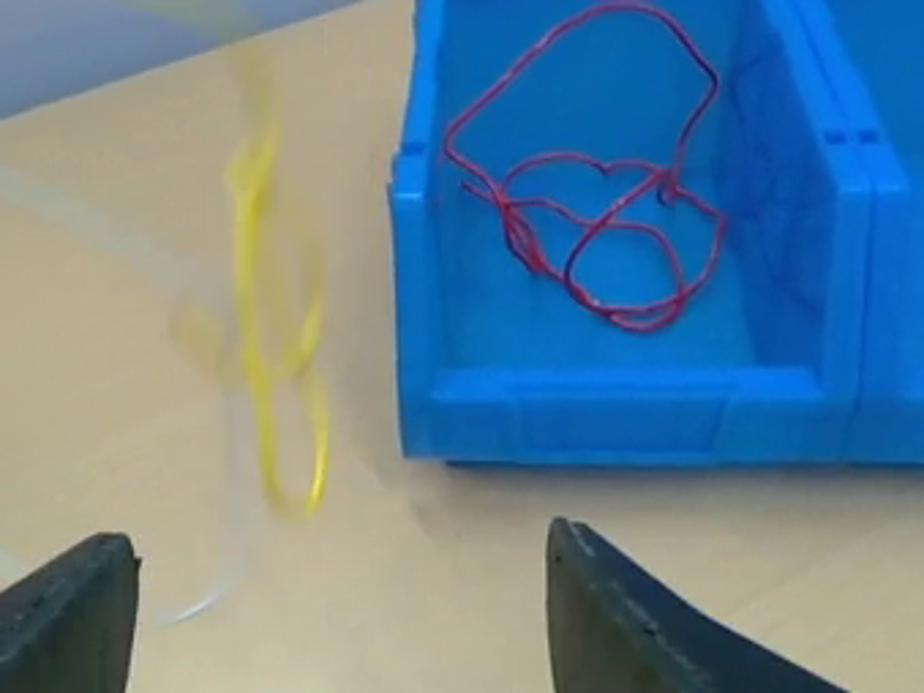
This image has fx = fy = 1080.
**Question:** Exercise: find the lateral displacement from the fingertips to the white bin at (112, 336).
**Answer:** I can't see the white bin here.

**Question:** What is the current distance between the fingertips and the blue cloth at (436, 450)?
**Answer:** There isn't a blue cloth in this view.

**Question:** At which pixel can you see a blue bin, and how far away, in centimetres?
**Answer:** (644, 410), 36.0 cm

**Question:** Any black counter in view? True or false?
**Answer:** false

